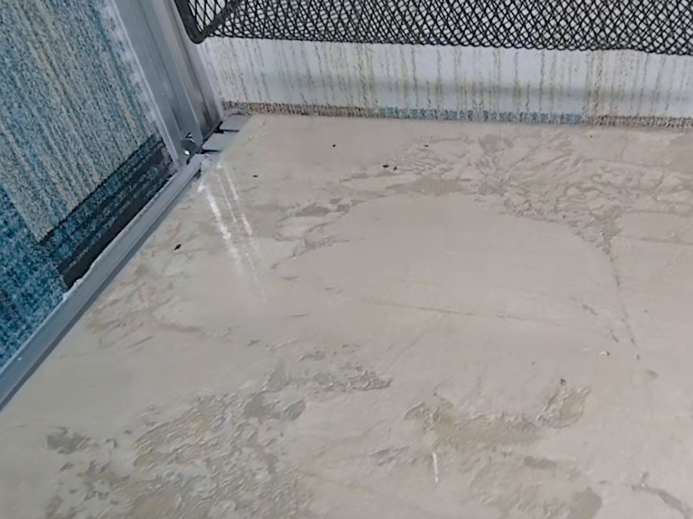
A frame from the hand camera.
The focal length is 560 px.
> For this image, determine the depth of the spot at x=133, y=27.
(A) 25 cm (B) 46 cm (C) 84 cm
(B) 46 cm
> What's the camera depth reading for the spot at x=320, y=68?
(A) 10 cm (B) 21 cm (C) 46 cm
(C) 46 cm
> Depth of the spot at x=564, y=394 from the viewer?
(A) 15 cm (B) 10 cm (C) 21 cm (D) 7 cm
(C) 21 cm
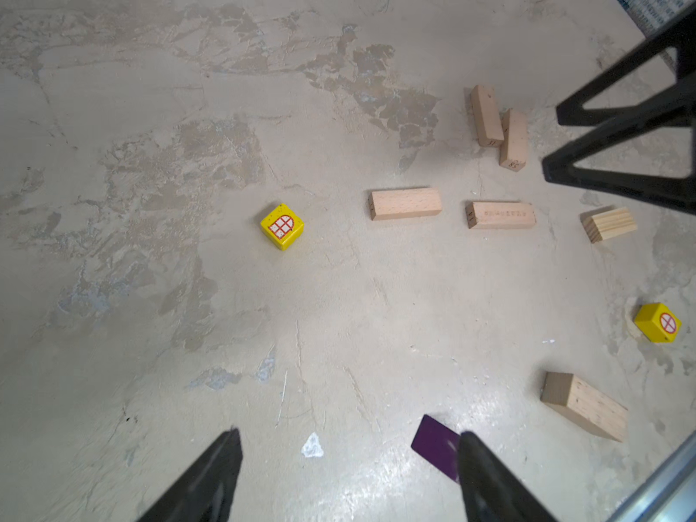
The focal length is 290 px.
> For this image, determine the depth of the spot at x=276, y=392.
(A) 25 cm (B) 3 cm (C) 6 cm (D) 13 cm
(A) 25 cm
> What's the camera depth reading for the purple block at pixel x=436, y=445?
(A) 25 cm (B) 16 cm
(A) 25 cm
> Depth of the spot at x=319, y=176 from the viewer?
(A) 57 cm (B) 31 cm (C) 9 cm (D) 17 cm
(B) 31 cm
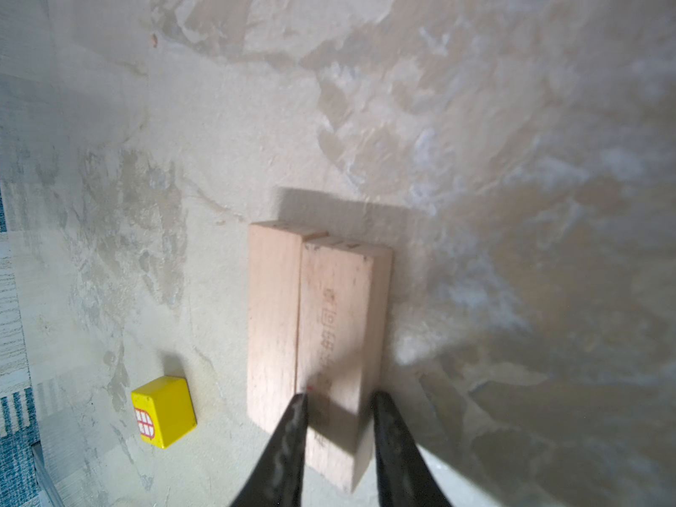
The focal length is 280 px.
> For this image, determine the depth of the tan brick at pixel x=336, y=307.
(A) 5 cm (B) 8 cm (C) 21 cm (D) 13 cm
(B) 8 cm
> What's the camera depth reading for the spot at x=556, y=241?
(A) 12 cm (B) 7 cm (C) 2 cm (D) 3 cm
(B) 7 cm
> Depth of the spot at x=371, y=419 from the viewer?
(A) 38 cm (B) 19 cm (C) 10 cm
(C) 10 cm
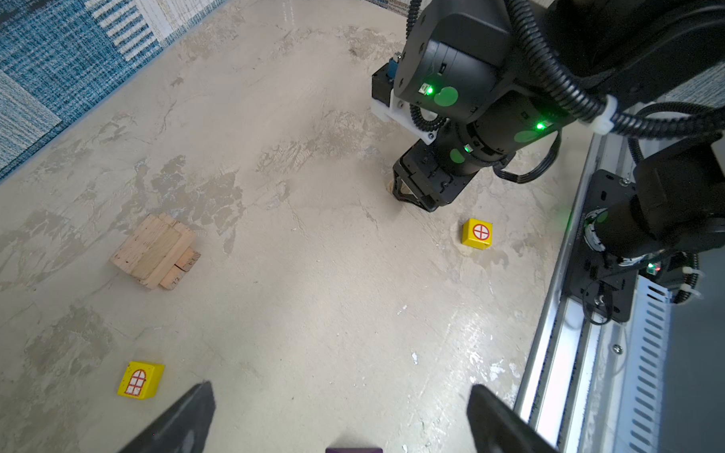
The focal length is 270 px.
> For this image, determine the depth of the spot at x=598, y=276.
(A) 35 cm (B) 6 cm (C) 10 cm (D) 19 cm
(A) 35 cm
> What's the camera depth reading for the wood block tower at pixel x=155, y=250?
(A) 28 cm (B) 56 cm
(A) 28 cm
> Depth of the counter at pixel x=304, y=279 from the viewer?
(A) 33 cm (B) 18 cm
(A) 33 cm
